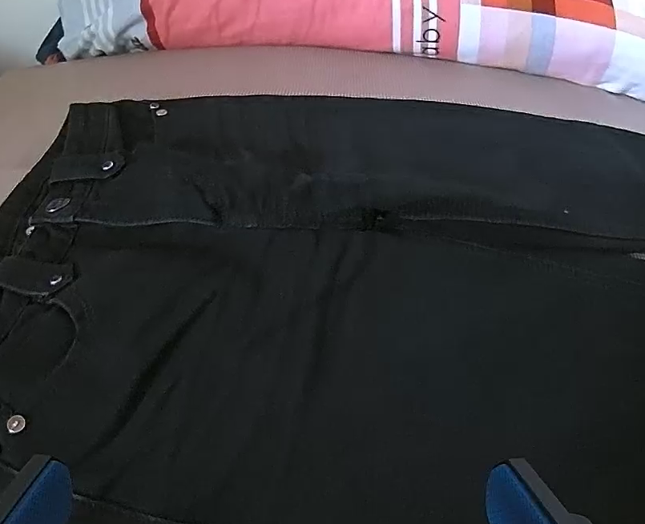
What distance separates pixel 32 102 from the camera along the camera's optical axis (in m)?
0.480

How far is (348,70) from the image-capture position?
0.510m

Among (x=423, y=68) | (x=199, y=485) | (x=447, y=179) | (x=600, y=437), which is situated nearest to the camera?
(x=199, y=485)

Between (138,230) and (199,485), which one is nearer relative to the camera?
(199,485)

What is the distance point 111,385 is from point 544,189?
12.60 inches

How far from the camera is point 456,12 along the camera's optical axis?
484 mm

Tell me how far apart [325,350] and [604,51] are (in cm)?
51.1

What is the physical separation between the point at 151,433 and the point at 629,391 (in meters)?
0.249

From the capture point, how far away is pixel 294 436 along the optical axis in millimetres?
207

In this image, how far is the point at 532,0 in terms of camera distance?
1.522 ft

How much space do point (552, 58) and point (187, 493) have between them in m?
0.572

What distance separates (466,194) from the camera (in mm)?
314

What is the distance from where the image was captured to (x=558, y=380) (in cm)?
23.3

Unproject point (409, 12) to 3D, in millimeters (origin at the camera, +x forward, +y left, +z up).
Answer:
(493, -101, 277)

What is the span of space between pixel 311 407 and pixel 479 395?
0.083m

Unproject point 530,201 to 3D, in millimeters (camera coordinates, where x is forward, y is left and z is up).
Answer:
(329, -149, 45)

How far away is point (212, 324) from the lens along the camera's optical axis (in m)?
0.247

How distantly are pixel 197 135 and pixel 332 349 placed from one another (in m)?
0.230

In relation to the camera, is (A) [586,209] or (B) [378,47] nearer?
(A) [586,209]

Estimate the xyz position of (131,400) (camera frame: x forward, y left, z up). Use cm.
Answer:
(21.2, 8.9, -6.4)

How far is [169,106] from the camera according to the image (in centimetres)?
42.4

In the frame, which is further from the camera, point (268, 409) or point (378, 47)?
point (378, 47)

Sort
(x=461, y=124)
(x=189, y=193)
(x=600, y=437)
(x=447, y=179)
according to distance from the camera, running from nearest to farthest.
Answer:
(x=600, y=437), (x=189, y=193), (x=447, y=179), (x=461, y=124)
